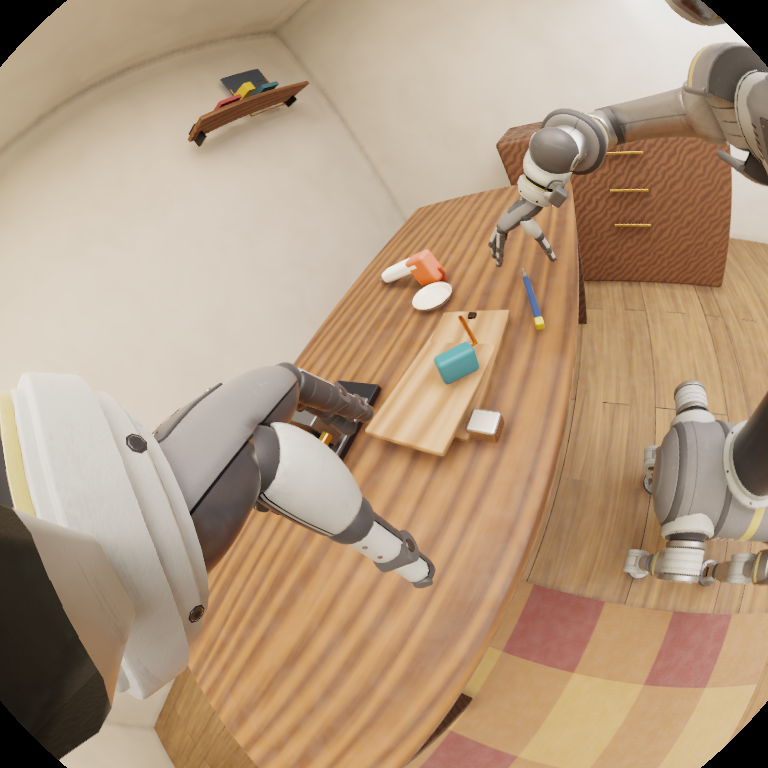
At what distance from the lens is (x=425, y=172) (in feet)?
6.719

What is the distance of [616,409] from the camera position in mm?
1016

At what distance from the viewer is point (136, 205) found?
959 mm

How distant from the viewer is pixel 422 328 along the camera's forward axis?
70.7cm

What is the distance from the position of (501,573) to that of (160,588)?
15.77 inches

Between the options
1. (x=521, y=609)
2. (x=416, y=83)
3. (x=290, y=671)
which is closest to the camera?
(x=290, y=671)

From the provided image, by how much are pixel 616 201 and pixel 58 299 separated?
2.749 m

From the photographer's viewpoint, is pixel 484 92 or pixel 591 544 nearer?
pixel 591 544

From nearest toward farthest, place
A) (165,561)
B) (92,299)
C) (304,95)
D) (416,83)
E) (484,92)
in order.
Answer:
1. (165,561)
2. (92,299)
3. (484,92)
4. (416,83)
5. (304,95)

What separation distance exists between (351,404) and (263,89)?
2.145 m

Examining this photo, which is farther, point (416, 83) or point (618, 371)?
point (416, 83)

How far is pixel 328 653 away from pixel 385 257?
1.217 metres

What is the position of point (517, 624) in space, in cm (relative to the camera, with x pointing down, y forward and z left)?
(83.0, 72.8, -46.1)

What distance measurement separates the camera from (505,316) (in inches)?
22.11

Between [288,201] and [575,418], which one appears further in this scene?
[288,201]

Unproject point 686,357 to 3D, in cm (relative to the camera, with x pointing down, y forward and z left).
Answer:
(-12.6, 90.3, -143.8)

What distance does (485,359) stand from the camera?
51.5 centimetres

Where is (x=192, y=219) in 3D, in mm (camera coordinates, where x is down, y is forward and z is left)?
(-889, 1220, 1035)

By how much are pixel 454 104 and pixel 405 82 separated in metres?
0.406

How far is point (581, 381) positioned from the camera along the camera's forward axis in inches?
46.81

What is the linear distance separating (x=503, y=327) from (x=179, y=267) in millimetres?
1542

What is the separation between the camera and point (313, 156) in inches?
68.07

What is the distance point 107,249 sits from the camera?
2.956 ft
